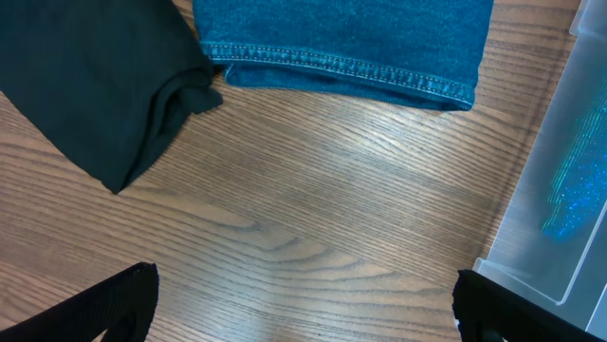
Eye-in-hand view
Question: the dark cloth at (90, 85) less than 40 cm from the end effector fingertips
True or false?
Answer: True

